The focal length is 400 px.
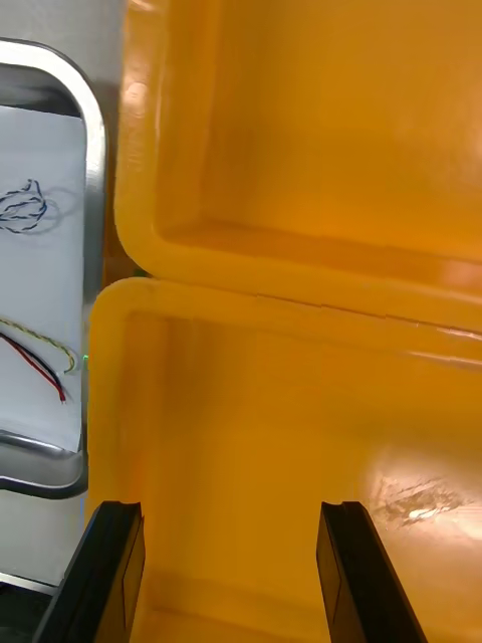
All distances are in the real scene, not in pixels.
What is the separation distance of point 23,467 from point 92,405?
0.123 m

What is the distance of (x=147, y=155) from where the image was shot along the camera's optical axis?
0.487 ft

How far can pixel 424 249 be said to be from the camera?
20.7cm

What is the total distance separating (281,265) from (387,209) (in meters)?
0.086

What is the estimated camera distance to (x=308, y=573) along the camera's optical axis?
0.929 feet

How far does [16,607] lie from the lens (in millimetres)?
545

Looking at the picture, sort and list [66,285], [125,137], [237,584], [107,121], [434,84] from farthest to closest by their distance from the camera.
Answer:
[237,584] > [66,285] > [107,121] > [434,84] > [125,137]

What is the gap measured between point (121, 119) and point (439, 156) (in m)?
0.150

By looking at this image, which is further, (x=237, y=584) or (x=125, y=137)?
(x=237, y=584)

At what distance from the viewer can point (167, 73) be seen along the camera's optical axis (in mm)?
144

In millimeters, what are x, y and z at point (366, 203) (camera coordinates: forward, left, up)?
(204, -69, 61)

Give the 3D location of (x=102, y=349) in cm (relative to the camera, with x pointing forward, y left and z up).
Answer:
(17.6, 5.8, -1.2)

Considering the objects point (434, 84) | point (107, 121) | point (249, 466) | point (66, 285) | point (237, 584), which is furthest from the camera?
point (237, 584)

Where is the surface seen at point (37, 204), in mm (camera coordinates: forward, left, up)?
(226, 112, 67)

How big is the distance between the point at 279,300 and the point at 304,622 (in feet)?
0.911

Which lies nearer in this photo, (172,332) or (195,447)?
(172,332)

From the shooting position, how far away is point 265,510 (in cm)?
27.2

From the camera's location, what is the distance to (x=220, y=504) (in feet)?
0.904

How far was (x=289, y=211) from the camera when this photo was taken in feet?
0.689

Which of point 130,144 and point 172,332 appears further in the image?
point 172,332

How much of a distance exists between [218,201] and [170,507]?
0.699 feet

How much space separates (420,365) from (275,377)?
83 mm

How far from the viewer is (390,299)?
153 mm
